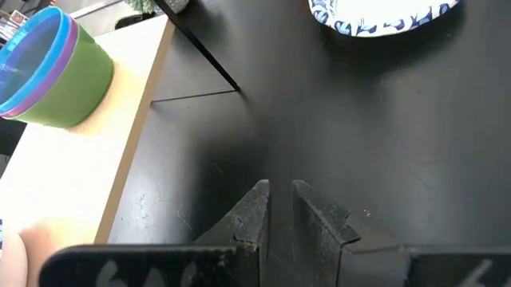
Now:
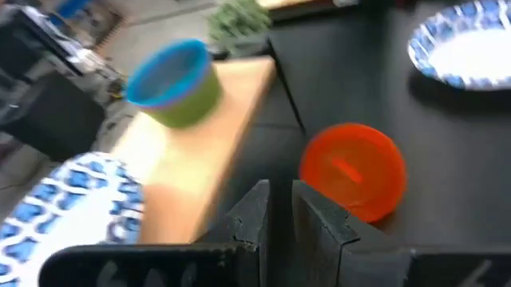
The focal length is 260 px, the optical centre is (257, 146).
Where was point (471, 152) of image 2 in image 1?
[423, 88]
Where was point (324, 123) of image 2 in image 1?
[261, 79]
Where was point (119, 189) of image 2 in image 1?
out of view
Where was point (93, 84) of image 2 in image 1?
hidden
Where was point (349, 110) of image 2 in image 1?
[287, 58]
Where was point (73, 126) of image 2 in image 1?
hidden
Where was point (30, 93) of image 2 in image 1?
out of view
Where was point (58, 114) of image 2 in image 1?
hidden
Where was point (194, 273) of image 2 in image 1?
on the gripper
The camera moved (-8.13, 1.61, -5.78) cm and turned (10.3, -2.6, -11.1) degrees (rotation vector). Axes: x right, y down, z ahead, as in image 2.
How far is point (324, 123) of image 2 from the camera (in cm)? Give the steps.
Same point in image 1: (261, 79)
Lens distortion: small
With the camera's turn undone = (261, 79) rotated by (-10.3, 2.6, 11.1) degrees = (281, 130)
Parallax in x = 281 − 324 = -43 px
Pixels from centre = 281 − 257 = 24 px
Depth = (focal length × move right − pixels from centre × move ahead) ÷ parallax = (260 × (-8.13) − 24 × (-5.78)) ÷ (-43) = (-2113.8 − (-138.72)) ÷ (-43) = -1975.08 ÷ (-43) = 45.9 cm
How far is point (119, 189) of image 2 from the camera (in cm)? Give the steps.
Same point in image 1: out of view, so can't triangulate
Estimated depth ≈ 23.9 cm
